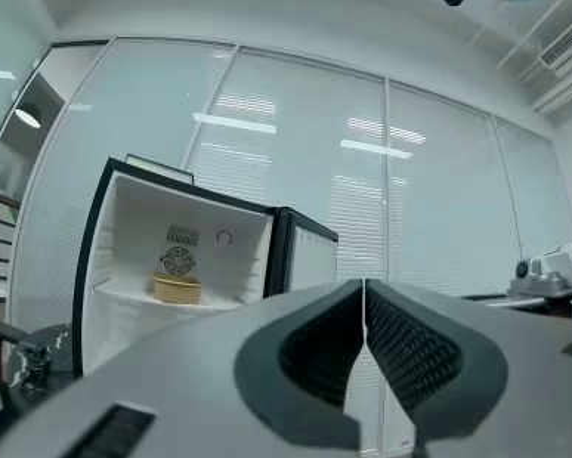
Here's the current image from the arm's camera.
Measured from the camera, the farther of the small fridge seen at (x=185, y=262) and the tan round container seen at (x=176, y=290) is the small fridge.
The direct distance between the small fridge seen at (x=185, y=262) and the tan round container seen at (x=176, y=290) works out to 17.5cm.
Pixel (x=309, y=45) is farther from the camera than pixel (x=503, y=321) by 122.6cm.
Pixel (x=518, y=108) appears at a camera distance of 124.4cm.
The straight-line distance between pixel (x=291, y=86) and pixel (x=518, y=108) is 236.0cm.
